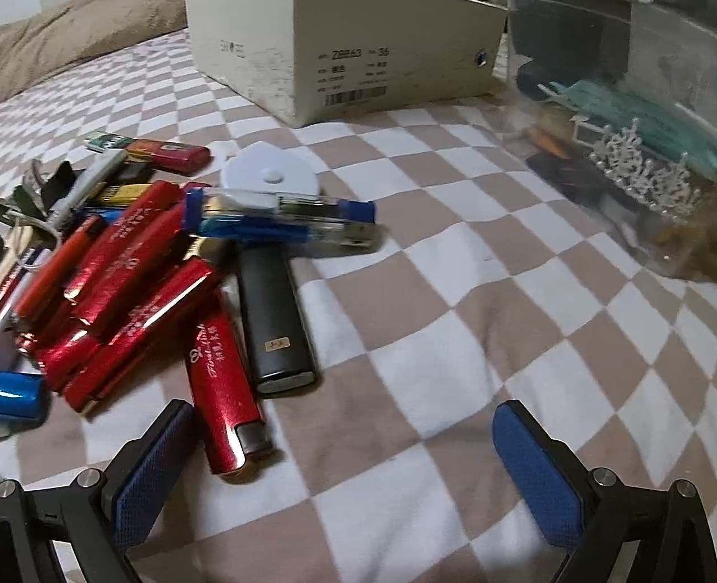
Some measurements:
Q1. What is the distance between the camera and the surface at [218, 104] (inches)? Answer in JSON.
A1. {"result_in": 9.5}

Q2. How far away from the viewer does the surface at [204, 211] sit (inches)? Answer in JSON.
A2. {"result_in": 4.8}

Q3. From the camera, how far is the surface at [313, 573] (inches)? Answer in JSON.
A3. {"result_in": 2.8}

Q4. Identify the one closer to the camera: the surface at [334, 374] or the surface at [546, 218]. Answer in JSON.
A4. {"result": "surface at [334, 374]"}

